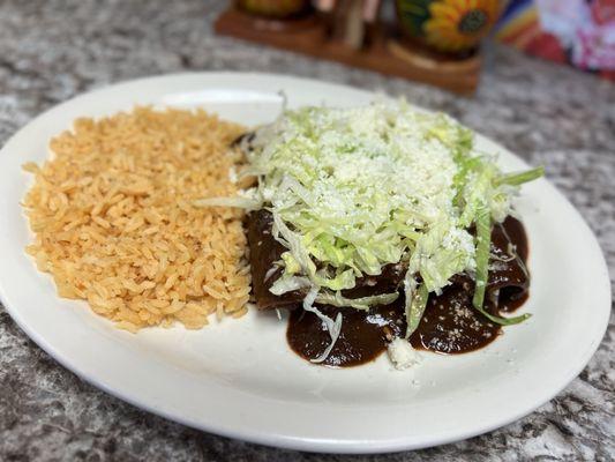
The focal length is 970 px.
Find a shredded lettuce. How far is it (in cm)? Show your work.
Pixel: (376, 201)
Edge pixels: (201, 201), (501, 220)
Size in the image = √((501 - 201)² + (220 - 201)²) = 301 px
Real size ≈ 13.4 cm
Depth = focal length · real size / size in the image = 970 · 13.4 / 301 = 43.2 cm
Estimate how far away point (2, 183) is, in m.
0.435
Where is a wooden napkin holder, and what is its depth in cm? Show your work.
Pixel: (365, 58)
Edge pixels: (217, 21), (478, 76)
Size in the image = √((478 - 217)² + (76 - 21)²) = 267 px
Real size ≈ 18.2 cm
Depth = focal length · real size / size in the image = 970 · 18.2 / 267 = 66.1 cm
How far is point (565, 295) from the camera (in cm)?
43.9
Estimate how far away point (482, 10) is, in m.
0.608
